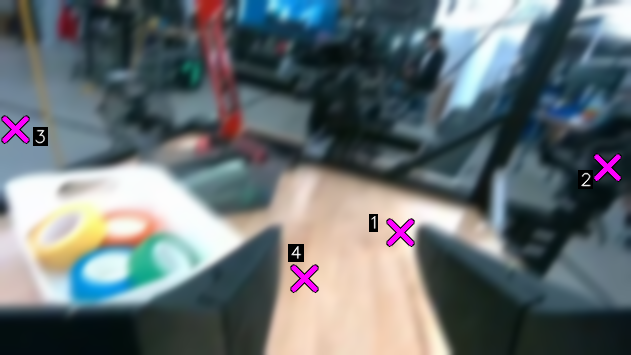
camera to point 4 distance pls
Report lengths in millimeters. 391
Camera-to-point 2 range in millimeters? 686
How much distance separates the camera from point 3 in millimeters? 2543
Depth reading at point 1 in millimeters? 562
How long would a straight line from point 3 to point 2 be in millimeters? 3602
